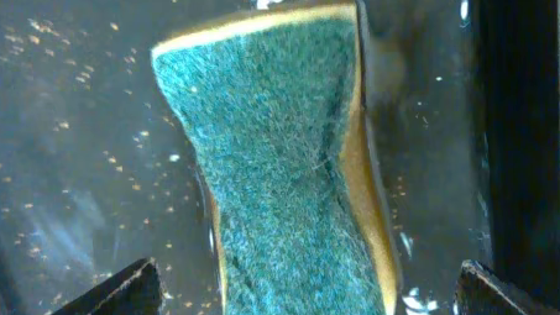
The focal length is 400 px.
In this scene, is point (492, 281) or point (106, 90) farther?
point (106, 90)

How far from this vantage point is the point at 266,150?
0.332ft

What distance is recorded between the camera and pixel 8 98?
133mm

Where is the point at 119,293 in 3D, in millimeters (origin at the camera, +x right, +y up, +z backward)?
(-30, -26, -80)

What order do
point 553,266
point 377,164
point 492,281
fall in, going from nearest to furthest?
point 492,281 → point 553,266 → point 377,164

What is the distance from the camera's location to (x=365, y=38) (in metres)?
0.117

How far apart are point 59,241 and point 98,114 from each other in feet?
0.160

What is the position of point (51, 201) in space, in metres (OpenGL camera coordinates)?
(-0.078, -0.015, -0.142)

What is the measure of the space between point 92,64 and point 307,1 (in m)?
0.070

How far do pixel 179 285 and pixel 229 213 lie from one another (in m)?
0.053

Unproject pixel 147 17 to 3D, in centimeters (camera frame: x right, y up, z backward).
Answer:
(-4.0, 4.3, -12.2)

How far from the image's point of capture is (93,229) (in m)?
0.144

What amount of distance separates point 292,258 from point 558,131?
7.1 centimetres

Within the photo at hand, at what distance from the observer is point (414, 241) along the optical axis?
132 millimetres

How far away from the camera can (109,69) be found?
12.8cm

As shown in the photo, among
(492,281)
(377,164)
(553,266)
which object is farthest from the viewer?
(377,164)

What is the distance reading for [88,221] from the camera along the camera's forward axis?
14.3 centimetres

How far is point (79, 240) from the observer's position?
146 millimetres

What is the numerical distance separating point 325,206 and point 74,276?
101 millimetres

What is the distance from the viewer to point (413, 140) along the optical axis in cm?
12.2

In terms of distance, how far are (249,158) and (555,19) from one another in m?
0.076

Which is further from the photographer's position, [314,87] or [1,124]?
[1,124]

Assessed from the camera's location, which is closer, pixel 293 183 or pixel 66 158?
pixel 293 183
